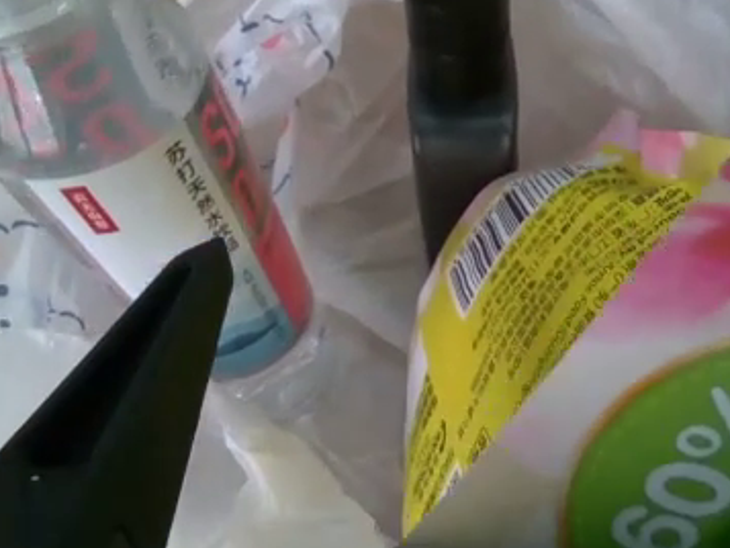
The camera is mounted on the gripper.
[request] What distance separates the point at x=322, y=213 from the camera? Give it in m. Answer in JSON.
[reply] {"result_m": 0.309}
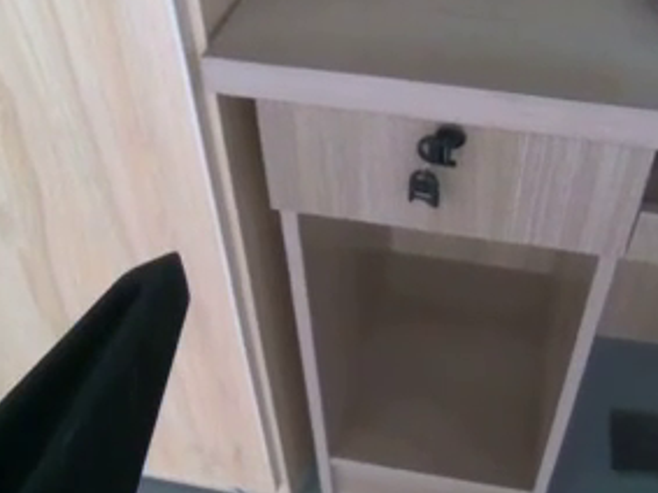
[request] What distance separates the point at x=635, y=382 from the camera? Give it in m. Answer in JSON.
[reply] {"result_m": 1.116}
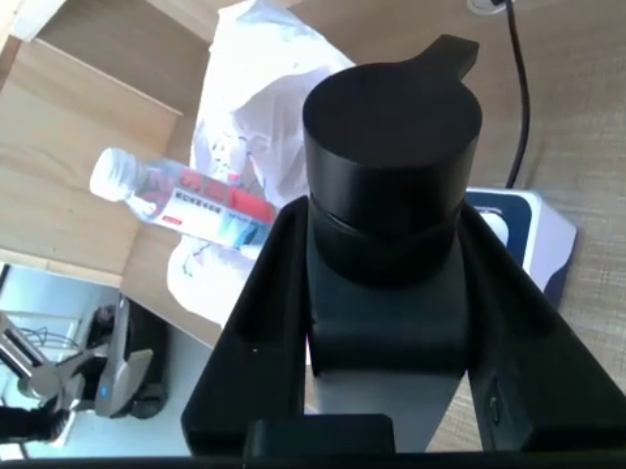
[request] What distance separates the point at x=421, y=301 from the camera? Give it in m. Answer in JSON.
[reply] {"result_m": 0.090}
